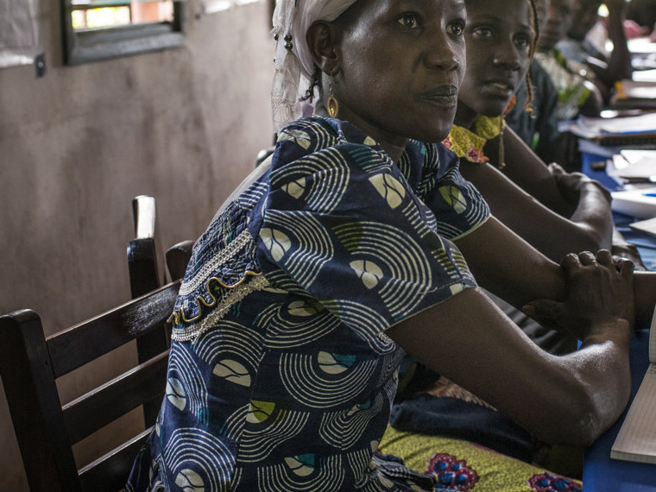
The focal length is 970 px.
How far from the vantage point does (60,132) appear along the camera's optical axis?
2.58 meters

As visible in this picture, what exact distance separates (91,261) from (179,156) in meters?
0.76

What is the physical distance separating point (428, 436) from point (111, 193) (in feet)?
5.66

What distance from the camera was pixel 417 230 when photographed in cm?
93

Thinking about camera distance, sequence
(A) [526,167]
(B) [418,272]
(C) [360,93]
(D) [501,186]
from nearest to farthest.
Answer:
(B) [418,272], (C) [360,93], (D) [501,186], (A) [526,167]

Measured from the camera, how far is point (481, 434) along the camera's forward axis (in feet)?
4.39

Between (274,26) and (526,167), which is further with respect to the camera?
(526,167)

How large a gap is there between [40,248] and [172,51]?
3.52 ft

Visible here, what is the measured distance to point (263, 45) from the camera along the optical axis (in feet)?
13.9

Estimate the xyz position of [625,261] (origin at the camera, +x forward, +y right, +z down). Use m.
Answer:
(1.30, 0.41, 0.02)

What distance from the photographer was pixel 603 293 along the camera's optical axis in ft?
4.19

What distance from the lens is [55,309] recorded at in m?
2.55

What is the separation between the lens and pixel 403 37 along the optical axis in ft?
3.66

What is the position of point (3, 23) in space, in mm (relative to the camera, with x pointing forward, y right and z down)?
(2320, -751, -520)

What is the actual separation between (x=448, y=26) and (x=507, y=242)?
38 centimetres

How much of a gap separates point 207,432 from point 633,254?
0.90m

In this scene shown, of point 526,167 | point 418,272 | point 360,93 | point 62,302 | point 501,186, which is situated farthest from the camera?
point 62,302

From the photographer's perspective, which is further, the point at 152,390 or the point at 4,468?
the point at 4,468

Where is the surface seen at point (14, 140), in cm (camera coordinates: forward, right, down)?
(236, -74, -25)

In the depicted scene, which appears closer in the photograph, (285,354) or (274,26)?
(285,354)

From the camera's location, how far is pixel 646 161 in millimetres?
2354

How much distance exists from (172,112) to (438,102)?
229 centimetres

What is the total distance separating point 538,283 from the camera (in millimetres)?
1400
